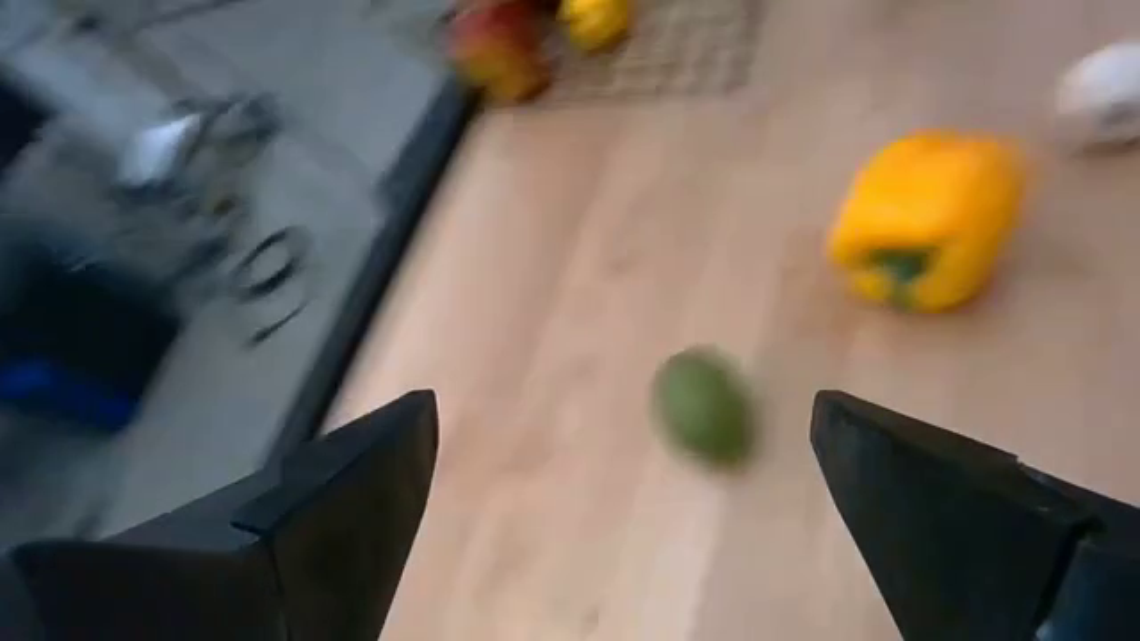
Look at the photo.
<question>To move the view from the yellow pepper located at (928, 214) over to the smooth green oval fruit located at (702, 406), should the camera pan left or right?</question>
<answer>Left.</answer>
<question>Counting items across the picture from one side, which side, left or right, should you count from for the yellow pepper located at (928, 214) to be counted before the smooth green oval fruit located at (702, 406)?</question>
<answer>Right.</answer>
